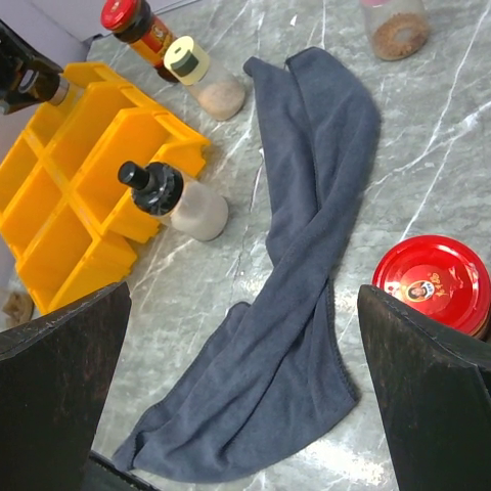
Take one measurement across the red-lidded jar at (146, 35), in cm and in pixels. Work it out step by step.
Actual size ≈ 5.7 cm
Edge pixels: (134, 50), (160, 20)
Size in pixels = sqrt((160 - 134)^2 + (50 - 20)^2) = 40 px
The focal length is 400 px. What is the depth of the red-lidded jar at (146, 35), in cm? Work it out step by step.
Depth = focal length * actual size / size in pixels = 400 * 5.7 / 40 = 57.0 cm
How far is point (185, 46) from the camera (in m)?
0.478
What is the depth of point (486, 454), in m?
0.065
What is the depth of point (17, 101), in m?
0.598
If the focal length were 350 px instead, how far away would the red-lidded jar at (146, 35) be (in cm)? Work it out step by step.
Depth = focal length * actual size / size in pixels = 350 * 5.7 / 40 = 49.9 cm
